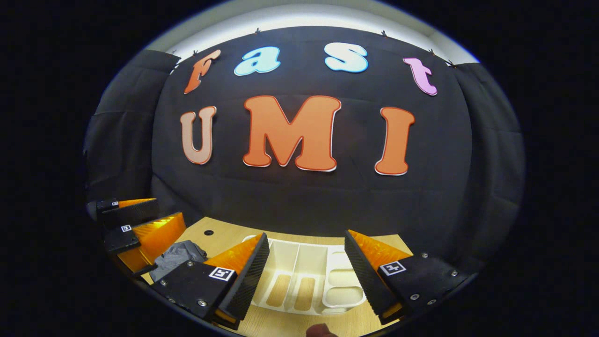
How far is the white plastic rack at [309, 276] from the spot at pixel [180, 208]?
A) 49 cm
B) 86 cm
B
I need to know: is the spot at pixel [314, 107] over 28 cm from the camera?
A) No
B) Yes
B
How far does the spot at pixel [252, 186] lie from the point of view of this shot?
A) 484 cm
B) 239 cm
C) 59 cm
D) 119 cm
C
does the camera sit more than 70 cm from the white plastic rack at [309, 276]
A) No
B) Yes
A
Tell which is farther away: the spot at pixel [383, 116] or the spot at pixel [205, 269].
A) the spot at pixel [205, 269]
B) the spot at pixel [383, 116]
B
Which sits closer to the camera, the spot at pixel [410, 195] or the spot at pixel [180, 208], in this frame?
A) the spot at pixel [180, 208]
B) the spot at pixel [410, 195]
B
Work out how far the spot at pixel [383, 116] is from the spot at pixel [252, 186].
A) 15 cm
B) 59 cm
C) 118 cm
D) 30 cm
B
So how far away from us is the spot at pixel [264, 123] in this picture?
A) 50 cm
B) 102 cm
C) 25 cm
A
